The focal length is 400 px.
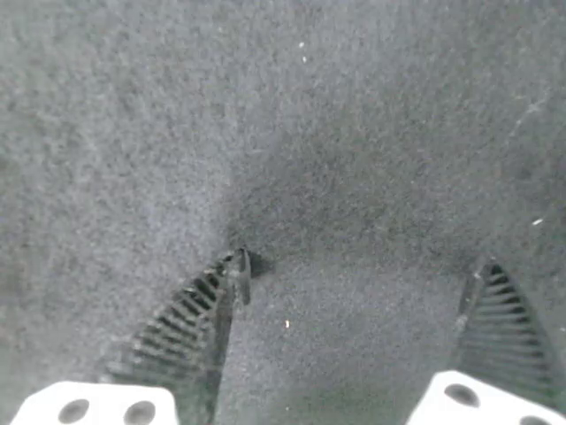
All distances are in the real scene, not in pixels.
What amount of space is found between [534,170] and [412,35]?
0.169ft

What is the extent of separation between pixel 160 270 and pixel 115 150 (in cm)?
3.7

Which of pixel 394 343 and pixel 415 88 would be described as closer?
pixel 415 88

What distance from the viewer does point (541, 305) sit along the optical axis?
12.9cm

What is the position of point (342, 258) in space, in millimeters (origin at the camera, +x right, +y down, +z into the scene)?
(19, 15, 121)

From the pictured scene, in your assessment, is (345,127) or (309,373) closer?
(345,127)

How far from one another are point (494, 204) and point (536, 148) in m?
0.018

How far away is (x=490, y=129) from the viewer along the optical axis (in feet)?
0.351

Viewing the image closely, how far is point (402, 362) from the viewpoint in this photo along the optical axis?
0.137m

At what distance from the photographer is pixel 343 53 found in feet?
0.324

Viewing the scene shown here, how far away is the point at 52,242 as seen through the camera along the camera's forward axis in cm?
11.6

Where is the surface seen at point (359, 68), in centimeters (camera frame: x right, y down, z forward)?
(2.0, -3.4, 10.0)

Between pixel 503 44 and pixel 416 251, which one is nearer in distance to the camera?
pixel 503 44

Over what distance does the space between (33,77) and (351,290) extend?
0.343 ft

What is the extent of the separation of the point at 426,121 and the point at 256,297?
0.071m

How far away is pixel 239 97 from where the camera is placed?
102 millimetres

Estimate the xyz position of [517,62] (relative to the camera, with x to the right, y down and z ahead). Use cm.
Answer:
(6.0, -3.6, 10.1)

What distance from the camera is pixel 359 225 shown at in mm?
117

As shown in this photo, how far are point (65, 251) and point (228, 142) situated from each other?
0.058m

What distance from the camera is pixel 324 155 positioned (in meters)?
0.108

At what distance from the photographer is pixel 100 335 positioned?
0.129m
